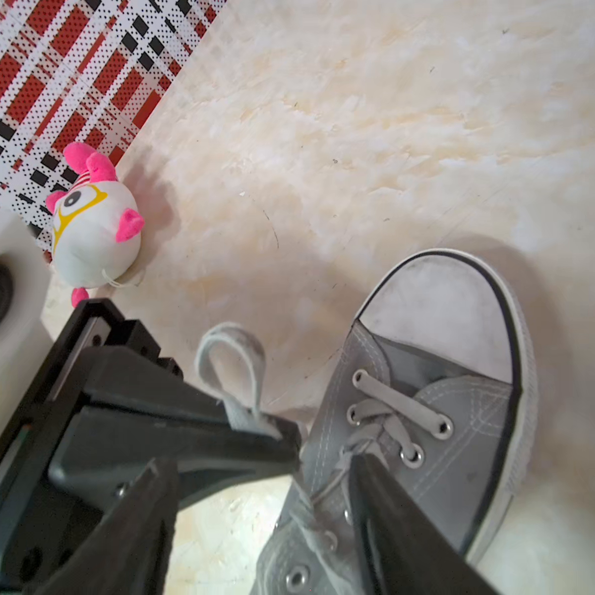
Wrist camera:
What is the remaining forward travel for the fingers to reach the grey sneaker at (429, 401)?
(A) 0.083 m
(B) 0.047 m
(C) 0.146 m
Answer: B
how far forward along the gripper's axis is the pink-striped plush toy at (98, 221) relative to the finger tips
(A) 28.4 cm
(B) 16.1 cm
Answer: A
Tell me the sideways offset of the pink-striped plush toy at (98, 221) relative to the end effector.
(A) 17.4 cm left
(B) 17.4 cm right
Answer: A
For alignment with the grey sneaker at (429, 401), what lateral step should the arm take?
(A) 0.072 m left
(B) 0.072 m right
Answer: B
